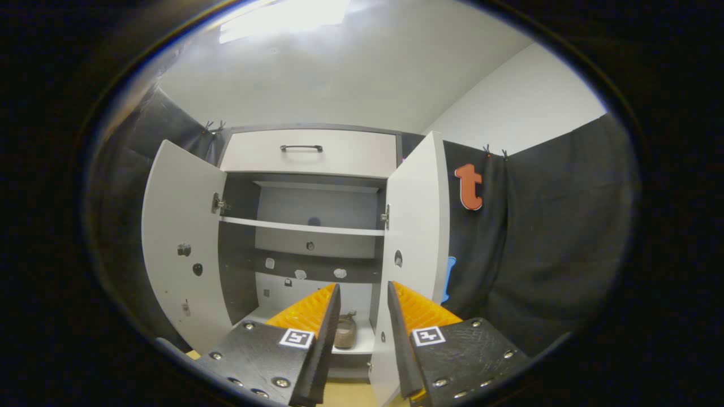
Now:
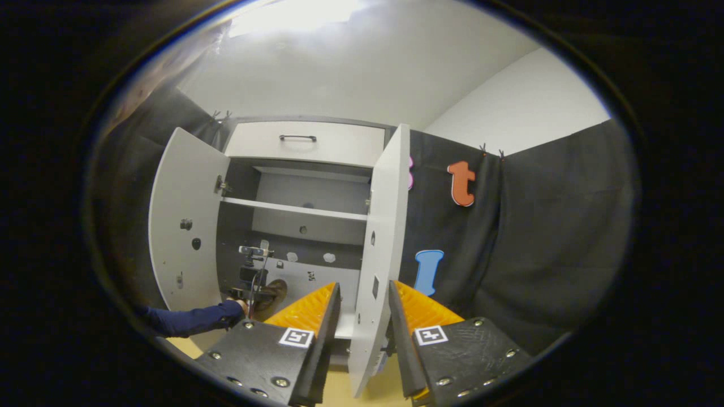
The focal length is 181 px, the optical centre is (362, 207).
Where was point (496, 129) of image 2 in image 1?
[495, 130]
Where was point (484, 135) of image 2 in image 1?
[483, 136]
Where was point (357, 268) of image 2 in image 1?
[372, 281]
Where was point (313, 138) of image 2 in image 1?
[319, 147]
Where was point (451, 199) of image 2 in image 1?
[460, 203]
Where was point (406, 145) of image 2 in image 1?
[441, 158]
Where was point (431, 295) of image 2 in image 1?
[444, 301]
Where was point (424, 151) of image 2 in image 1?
hidden
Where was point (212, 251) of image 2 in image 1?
[216, 276]
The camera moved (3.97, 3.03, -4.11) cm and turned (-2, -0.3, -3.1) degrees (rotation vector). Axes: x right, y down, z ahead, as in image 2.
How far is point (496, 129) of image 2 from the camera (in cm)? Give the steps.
Match in image 1: (495, 130)
Lens distortion: too large to triangulate
Estimated depth: about 112.5 cm
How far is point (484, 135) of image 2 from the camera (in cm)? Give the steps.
Match in image 1: (483, 136)
Lens distortion: too large to triangulate
Estimated depth: about 127.1 cm
